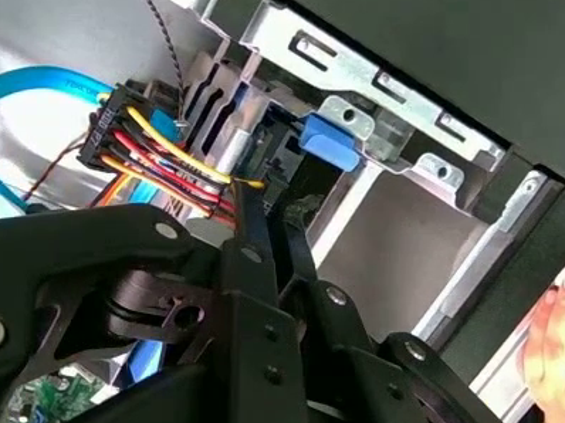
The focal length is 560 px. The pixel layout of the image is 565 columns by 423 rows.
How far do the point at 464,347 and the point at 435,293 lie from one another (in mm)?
22

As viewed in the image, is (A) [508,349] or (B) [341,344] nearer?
(B) [341,344]

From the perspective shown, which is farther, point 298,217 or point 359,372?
point 298,217

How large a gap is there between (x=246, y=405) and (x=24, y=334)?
30mm

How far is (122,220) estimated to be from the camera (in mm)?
104

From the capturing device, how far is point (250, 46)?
13.9 cm

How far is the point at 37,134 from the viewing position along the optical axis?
0.29m

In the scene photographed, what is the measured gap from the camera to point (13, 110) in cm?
28.0

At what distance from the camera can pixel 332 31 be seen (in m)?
0.14

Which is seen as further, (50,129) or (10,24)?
(50,129)

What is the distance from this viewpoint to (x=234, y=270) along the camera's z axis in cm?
11.2

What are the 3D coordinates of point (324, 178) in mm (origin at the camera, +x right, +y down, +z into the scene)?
(12, -10, 172)

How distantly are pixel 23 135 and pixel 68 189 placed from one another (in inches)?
1.47

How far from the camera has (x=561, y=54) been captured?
0.508 ft

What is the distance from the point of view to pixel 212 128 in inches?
8.02

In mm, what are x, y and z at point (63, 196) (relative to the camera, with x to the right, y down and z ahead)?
(-123, -9, 305)

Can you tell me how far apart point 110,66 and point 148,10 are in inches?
1.32

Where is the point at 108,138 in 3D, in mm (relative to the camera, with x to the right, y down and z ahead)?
(-48, -20, 152)

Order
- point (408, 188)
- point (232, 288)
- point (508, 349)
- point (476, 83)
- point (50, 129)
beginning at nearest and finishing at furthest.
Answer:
point (232, 288)
point (476, 83)
point (408, 188)
point (50, 129)
point (508, 349)

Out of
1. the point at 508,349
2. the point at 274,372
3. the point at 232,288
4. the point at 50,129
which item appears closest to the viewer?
the point at 274,372

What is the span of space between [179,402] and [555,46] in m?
0.13

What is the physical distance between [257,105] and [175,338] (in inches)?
3.41

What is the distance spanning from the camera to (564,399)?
40.0 centimetres
